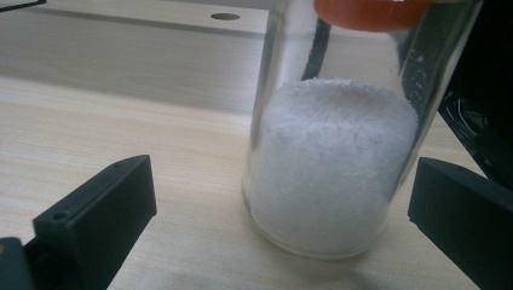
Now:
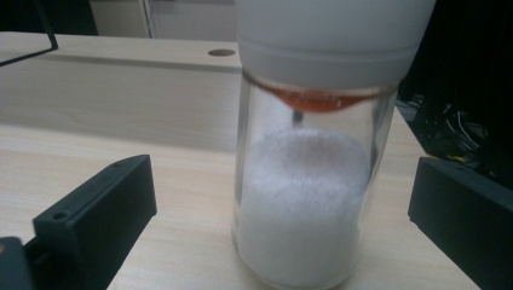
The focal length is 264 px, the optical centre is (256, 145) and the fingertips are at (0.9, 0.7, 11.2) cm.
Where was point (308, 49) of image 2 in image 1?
out of view
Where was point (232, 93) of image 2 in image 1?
[238, 56]
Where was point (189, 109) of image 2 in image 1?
[191, 69]
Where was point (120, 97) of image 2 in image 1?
[114, 53]
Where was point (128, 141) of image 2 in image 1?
[123, 97]
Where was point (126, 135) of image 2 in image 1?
[121, 91]
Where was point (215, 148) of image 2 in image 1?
[220, 108]
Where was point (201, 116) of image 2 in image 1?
[204, 76]
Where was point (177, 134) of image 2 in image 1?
[177, 92]
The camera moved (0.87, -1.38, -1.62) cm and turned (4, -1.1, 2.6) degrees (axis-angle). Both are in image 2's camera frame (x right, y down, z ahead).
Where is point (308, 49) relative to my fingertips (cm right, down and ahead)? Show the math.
In image 1: out of view, so can't triangulate
Estimated depth ≈ 7.2 cm
Right of the camera = (x - centre x) × depth / focal length = (308 - 256) × 7.2 / 264 = 1.4 cm
Down from the camera = (y - centre y) × depth / focal length = (49 - 145) × 7.2 / 264 = -2.6 cm
Offset = (right, down, depth) - fingertips = (1.4, -2.6, 7.2) - (0.9, 0.7, 11.2) = (0.5, -3.3, -4.0) cm
Between the fingers? no
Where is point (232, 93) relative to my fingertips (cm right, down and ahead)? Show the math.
In image 1: (238, 56)
Lens distortion: small
Without the rotation = (238, 56) rotated by (-4, 1.1, -2.6) degrees = (240, 77)
Shift in y = 77 - 93 = -16 px
Pixels from centre = 77 - 145 = -68 px
Depth = (focal length × move down - pixels from centre × move ahead) / shift = (264 × (-1.38) - (-68) × (-1.62)) / (-16) = (-364.32 - 110.16) / (-16) = -474.48 / (-16) = 29.7 cm
Right of the camera = (x - centre x) × depth / focal length = (232 - 256) × 29.7 / 264 = -2.7 cm
Down from the camera = (y - centre y) × depth / focal length = (93 - 145) × 29.7 / 264 = -5.8 cm
Offset = (right, down, depth) - fingertips = (-2.7, -5.8, 29.7) - (0.9, 0.7, 11.2) = (-3.6, -6.5, 18.5) cm
Between the fingers? no
